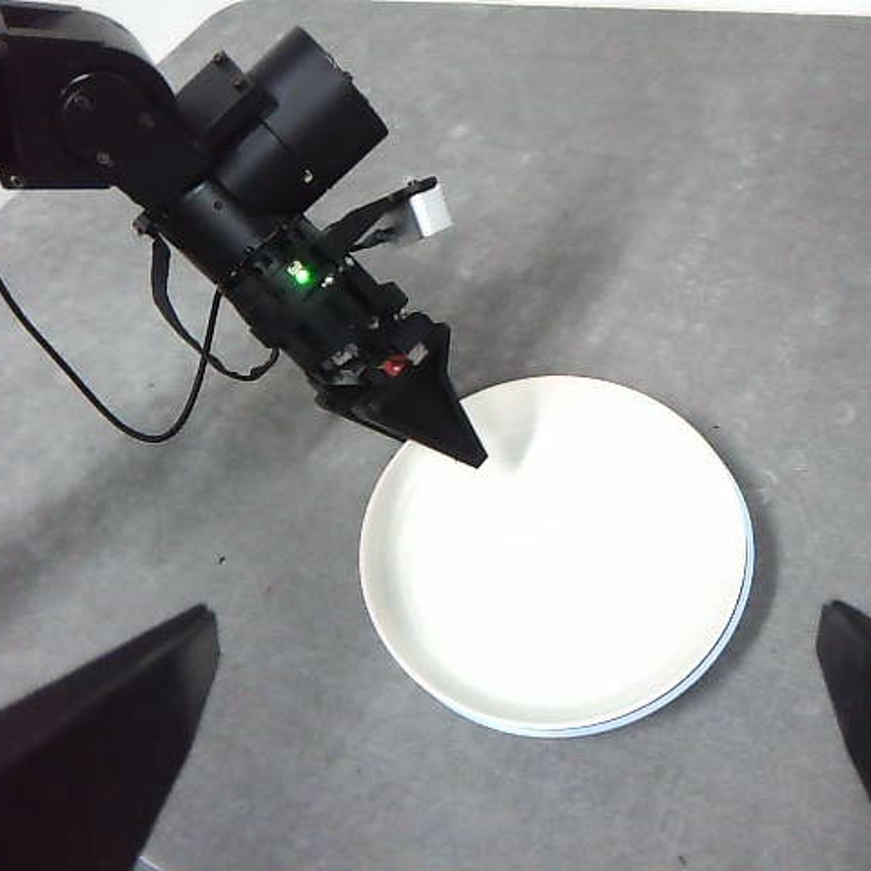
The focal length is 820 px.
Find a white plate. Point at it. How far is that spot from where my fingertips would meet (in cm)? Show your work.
Where the fingertips would meet: pixel (523, 629), depth ≈ 12.3 cm
White plate: pixel (557, 588), depth ≈ 43.7 cm
Forward = object depth − fingertip depth = 43.7 − 12.3 = 31.4 cm
Right of the fingertips ≈ 2.1 cm
Down from the fingertips ≈ 5.4 cm
Distance = √(forward² + right² + down²) = √(31.4² + 2.1² + 5.4²) = 31.9 cm
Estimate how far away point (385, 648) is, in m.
0.45
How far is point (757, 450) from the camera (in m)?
0.47
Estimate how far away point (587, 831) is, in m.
0.38
